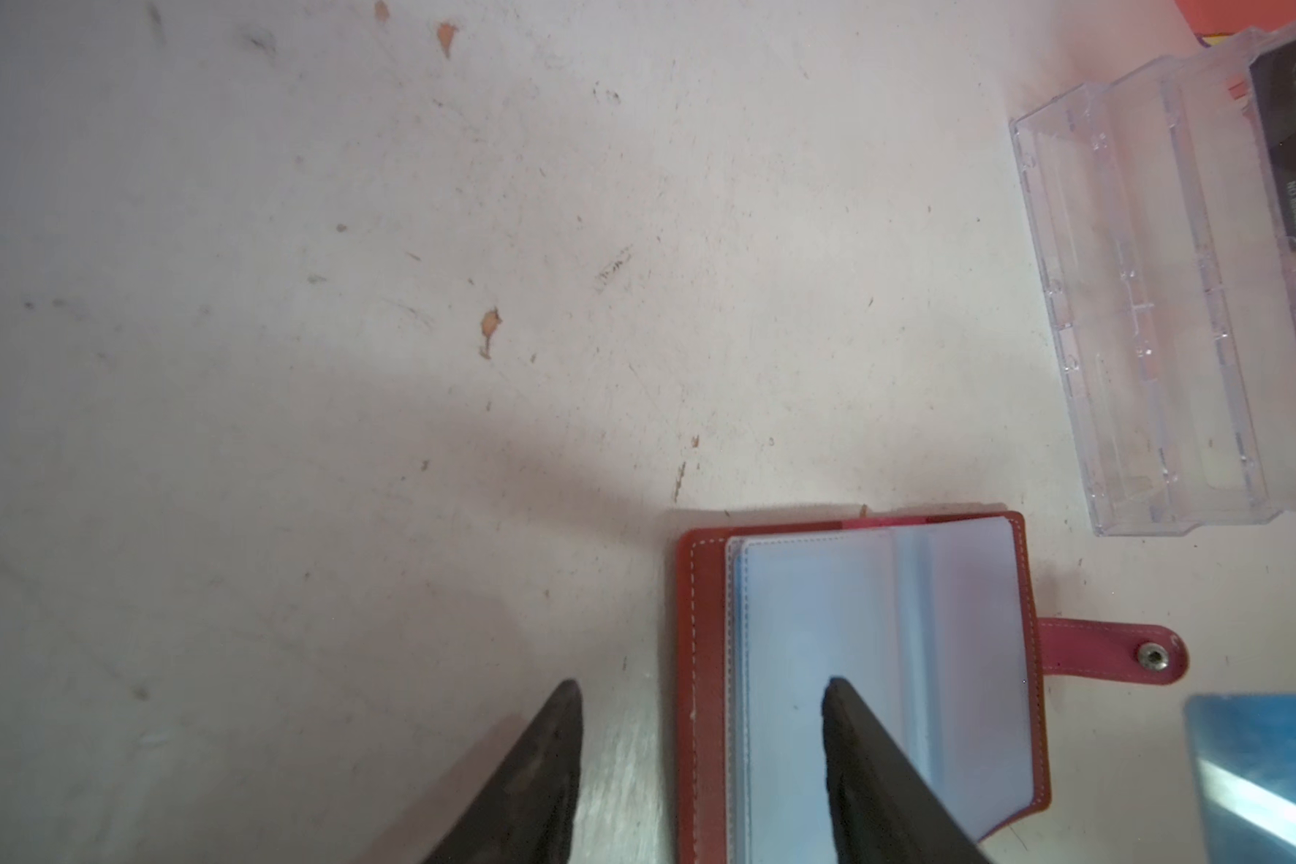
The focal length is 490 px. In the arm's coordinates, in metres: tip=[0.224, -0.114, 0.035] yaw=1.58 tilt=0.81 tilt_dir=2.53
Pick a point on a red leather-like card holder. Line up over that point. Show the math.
Red leather-like card holder: pixel (895, 608)
Spot straight below the gripper: (639, 677)
Gap right in the picture: about 0.079 m
Gap up in the picture: about 0.009 m
Picture right, in the arm's axes = (cos(yaw), sin(yaw)) = (cos(1.58), sin(1.58)) = (-0.009, 1.000)
Picture up, in the arm's axes = (-sin(yaw), cos(yaw)) = (-1.000, -0.009)
Move = gap right * picture right + gap up * picture up = 0.079 * (-0.009, 1.000) + 0.009 * (-1.000, -0.009) = (-0.010, 0.079) m
Goal = tip + move = (0.224, -0.114) + (-0.010, 0.079) = (0.214, -0.035) m
Length of the move = sqrt((-0.010)^2 + 0.079^2) = 0.080 m
Already lined up (within 0.02 m)? 0.080 >= 0.02, so no
